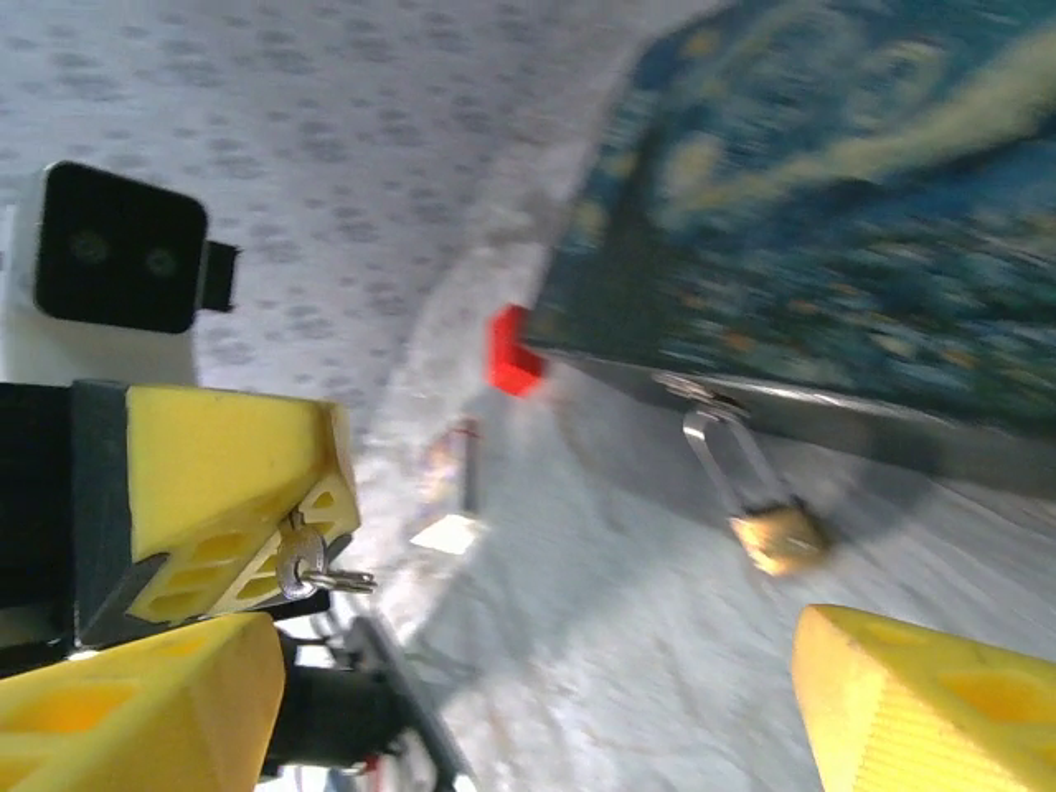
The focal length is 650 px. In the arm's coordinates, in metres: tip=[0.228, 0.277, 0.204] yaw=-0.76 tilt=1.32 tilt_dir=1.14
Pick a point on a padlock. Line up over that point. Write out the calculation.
Padlock: at (774, 530)
Where the gripper would land: (1052, 783)
Error right in the image: about -0.043 m
Error up in the image: about 0.089 m
Image right, in the arm's axes = (cos(yaw), sin(yaw)) = (cos(-0.76), sin(-0.76)) = (0.725, -0.689)
Image up, in the arm's axes = (-sin(yaw), cos(yaw)) = (0.689, 0.725)
Move = error right * image right + error up * image up = -0.043 * (0.725, -0.689) + 0.089 * (0.689, 0.725) = (0.030, 0.094) m
Goal = tip + move = (0.228, 0.277) + (0.030, 0.094) = (0.258, 0.371) m
Length of the move = sqrt(0.030^2 + 0.094^2) = 0.099 m
Lined up to begin with (within 0.02 m)? 0.099 >= 0.02, so no
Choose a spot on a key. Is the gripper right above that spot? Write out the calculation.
Key: at (317, 576)
Where the gripper would land: (1052, 783)
Error right in the image: about -0.059 m
Error up in the image: about 0.028 m
Image right, in the arm's axes = (cos(yaw), sin(yaw)) = (cos(-0.76), sin(-0.76)) = (0.725, -0.689)
Image up, in the arm's axes = (-sin(yaw), cos(yaw)) = (0.689, 0.725)
Move = error right * image right + error up * image up = -0.059 * (0.725, -0.689) + 0.028 * (0.689, 0.725) = (-0.023, 0.061) m
Goal = tip + move = (0.228, 0.277) + (-0.023, 0.061) = (0.205, 0.338) m
Length of the move = sqrt((-0.023)^2 + 0.061^2) = 0.065 m
Lined up (within 0.02 m)? 0.065 >= 0.02, so no
